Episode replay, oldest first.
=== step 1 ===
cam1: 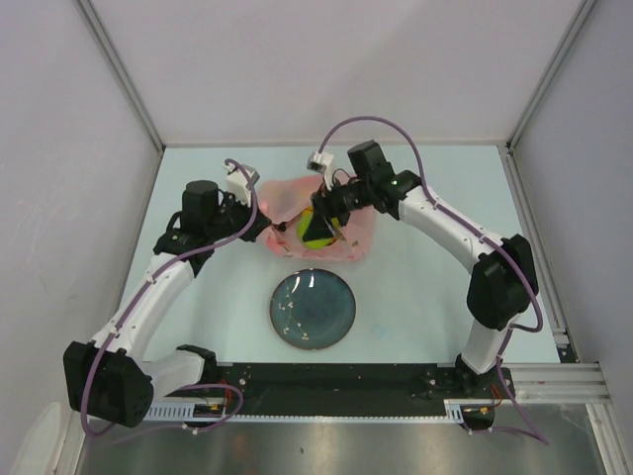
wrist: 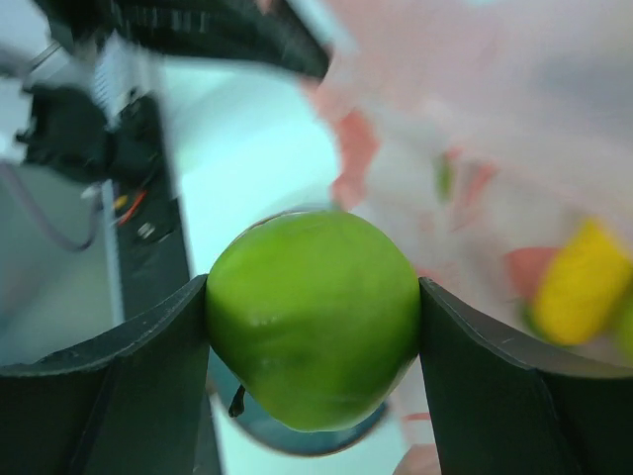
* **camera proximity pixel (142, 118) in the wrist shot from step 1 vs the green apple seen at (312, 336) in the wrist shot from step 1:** The green apple seen at (312, 336) in the wrist shot from step 1.
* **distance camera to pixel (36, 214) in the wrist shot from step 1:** 0.592 metres.
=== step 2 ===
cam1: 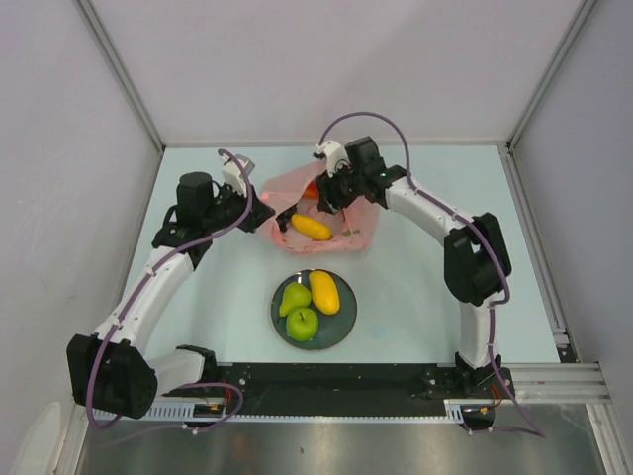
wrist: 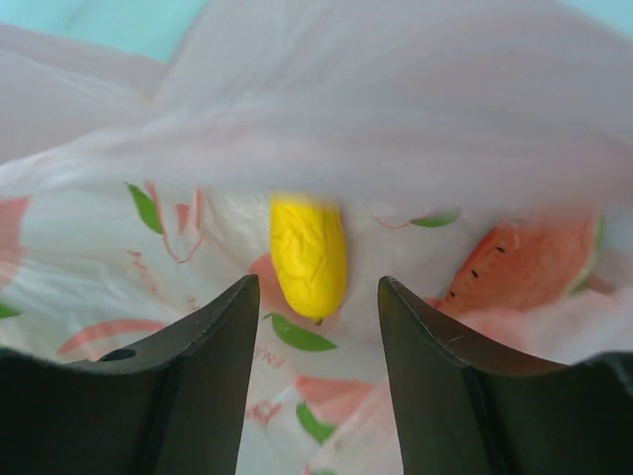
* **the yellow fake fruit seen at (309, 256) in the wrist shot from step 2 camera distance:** 0.244 metres.
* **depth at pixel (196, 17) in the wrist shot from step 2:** 0.309 metres.
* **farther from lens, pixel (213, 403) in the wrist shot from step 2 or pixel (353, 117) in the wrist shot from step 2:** Pixel (353, 117) in the wrist shot from step 2.
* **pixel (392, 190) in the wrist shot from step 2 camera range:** 0.278 metres.
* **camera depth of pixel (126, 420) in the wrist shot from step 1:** 0.074 metres.
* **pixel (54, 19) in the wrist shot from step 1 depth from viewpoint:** 0.154 metres.
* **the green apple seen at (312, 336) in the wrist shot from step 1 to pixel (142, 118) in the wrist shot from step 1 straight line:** 0.484 metres.
